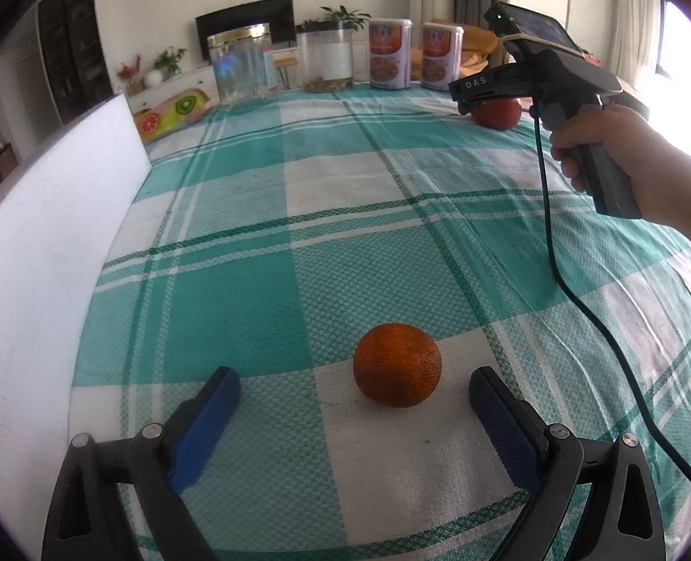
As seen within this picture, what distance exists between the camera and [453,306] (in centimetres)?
13.2

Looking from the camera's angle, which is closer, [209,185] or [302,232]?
[302,232]

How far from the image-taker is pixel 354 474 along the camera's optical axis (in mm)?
89

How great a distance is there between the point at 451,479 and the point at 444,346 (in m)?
0.057

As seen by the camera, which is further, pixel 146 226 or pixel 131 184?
pixel 131 184

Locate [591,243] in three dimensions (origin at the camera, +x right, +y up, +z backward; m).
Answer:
(0.183, 0.030, -0.159)

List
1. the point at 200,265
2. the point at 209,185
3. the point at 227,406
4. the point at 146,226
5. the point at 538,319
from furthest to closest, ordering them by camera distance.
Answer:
the point at 209,185
the point at 146,226
the point at 200,265
the point at 538,319
the point at 227,406

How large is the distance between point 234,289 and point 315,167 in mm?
123

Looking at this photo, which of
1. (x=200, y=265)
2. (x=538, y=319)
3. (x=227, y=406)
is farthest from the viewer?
(x=200, y=265)

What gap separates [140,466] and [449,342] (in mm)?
122

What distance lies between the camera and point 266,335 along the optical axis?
0.127 metres

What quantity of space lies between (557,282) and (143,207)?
0.318m

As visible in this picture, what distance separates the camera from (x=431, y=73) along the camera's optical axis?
1.189 feet

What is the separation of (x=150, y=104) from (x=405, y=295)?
3.009 meters

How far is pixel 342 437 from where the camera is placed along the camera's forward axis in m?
0.098

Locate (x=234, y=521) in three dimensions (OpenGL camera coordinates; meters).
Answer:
(-0.043, -0.091, -0.076)

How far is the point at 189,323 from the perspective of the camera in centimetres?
13.3

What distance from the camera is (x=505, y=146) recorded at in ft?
0.812

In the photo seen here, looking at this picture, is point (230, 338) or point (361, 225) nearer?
point (230, 338)

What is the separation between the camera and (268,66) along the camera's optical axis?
319mm

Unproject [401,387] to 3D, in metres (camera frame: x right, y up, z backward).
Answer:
(0.018, -0.035, -0.089)

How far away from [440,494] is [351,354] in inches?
2.70

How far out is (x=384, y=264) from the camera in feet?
0.492
